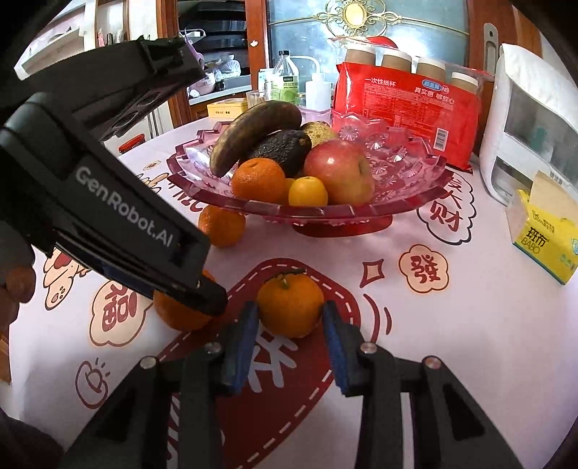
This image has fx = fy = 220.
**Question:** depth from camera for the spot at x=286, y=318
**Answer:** The depth of the spot at x=286, y=318 is 0.109 m.

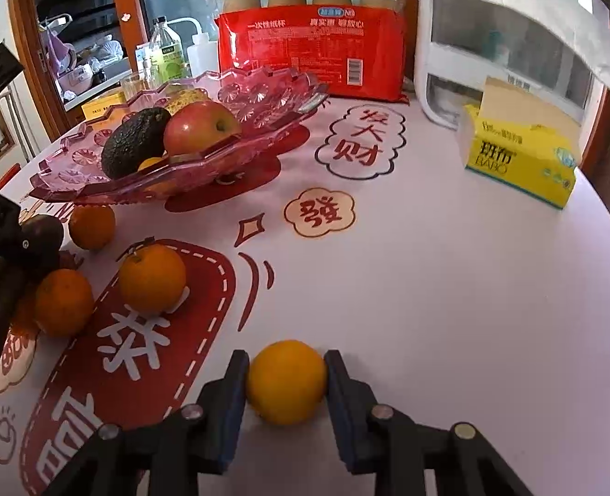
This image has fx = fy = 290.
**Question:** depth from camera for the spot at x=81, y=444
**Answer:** The depth of the spot at x=81, y=444 is 0.085 m.

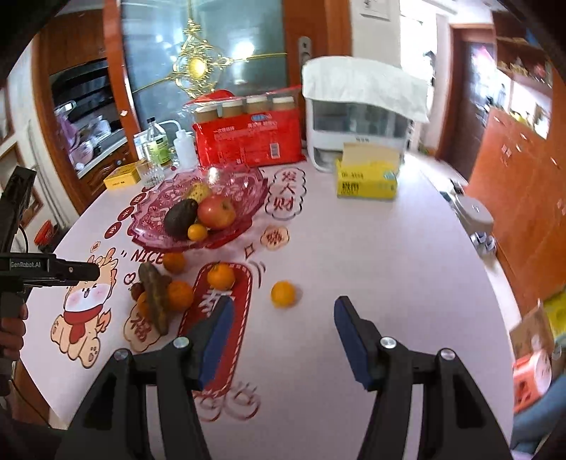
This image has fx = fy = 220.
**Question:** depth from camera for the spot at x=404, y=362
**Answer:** The depth of the spot at x=404, y=362 is 0.061 m.

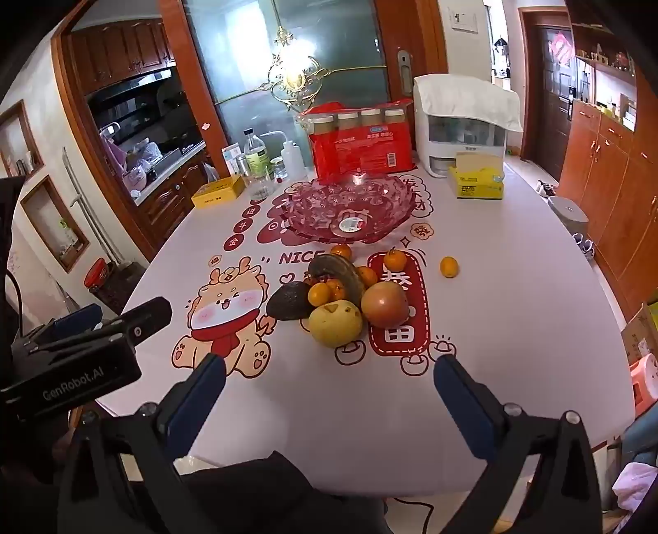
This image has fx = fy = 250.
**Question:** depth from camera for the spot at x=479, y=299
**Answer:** The depth of the spot at x=479, y=299 is 0.358 m.

